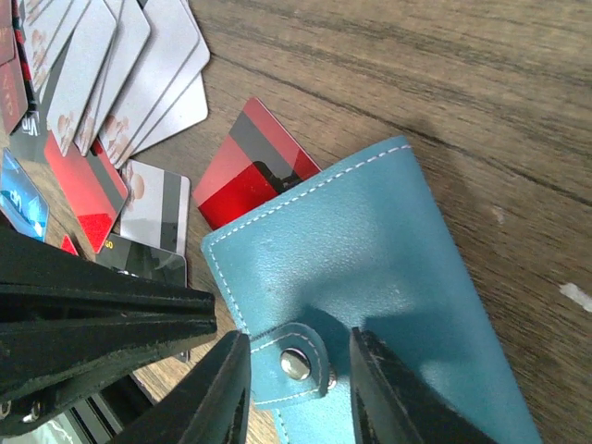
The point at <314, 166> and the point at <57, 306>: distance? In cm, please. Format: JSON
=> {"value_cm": 8.9}
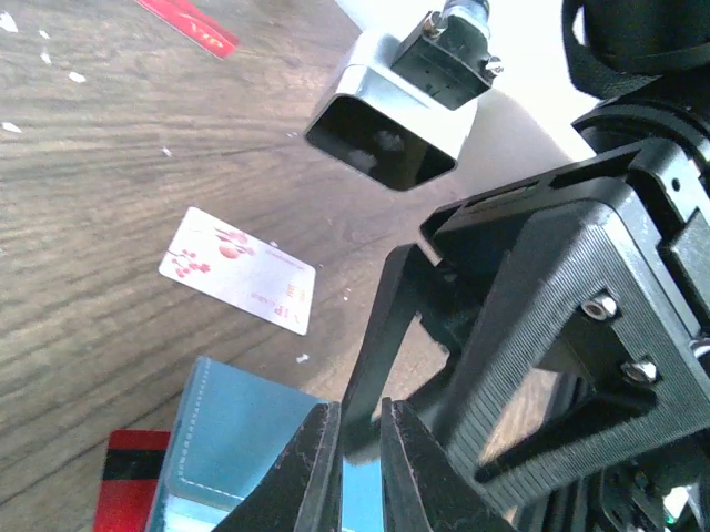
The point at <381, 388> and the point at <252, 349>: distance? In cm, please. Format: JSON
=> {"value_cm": 9.5}
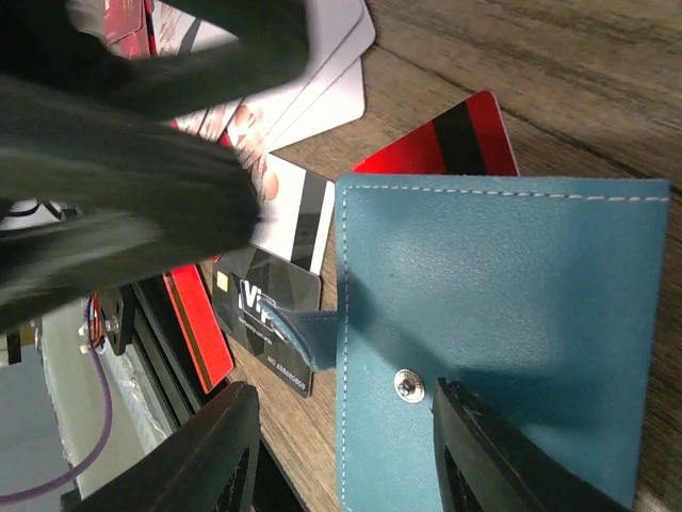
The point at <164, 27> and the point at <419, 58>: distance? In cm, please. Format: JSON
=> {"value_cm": 17.4}
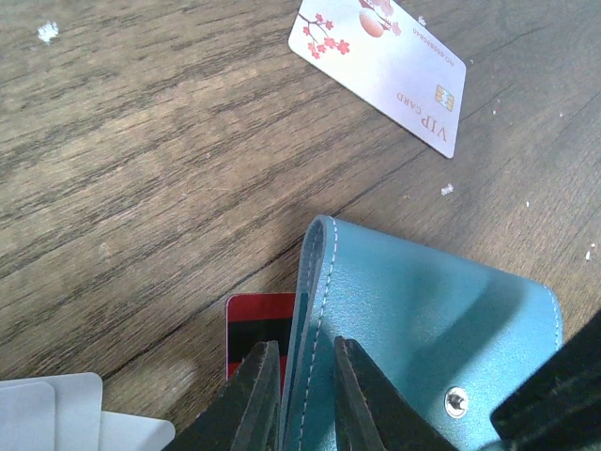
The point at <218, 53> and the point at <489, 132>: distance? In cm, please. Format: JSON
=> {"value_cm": 13.5}
